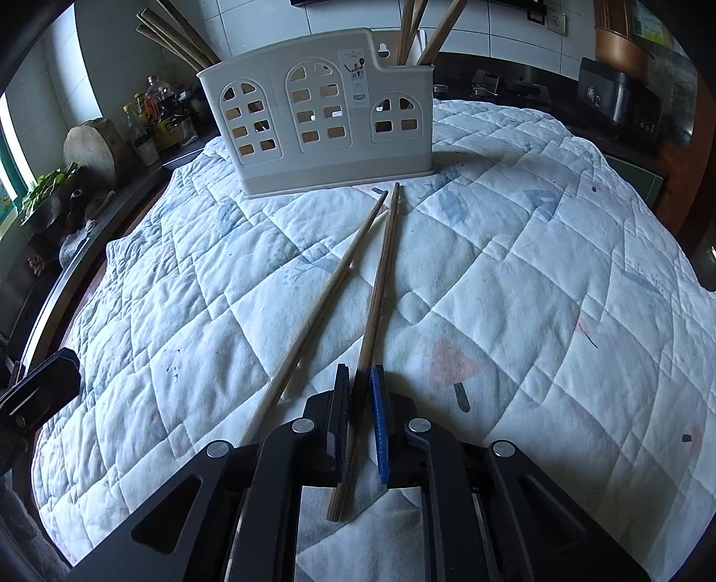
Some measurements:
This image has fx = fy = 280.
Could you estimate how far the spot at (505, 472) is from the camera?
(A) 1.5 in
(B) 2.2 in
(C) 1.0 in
B
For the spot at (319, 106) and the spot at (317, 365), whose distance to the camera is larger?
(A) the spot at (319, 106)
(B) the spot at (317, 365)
A
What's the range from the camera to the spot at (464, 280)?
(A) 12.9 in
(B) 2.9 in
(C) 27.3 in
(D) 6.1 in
D
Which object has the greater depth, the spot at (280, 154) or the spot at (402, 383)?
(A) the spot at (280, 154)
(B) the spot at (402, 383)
A
